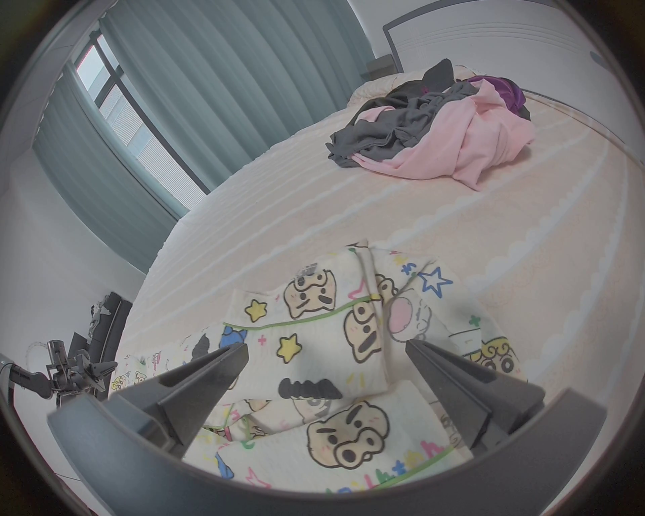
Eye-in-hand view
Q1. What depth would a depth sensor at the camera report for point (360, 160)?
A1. 26.9 cm.

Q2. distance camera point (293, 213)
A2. 28.5 cm.

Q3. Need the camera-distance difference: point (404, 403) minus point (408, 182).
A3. -13.0 cm.

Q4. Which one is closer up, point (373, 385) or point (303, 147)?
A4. Point (373, 385).

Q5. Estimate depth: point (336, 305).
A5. 12.3 cm.

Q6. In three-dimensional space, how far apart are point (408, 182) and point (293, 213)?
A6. 18.3 cm.

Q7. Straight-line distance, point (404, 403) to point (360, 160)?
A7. 31.5 cm.

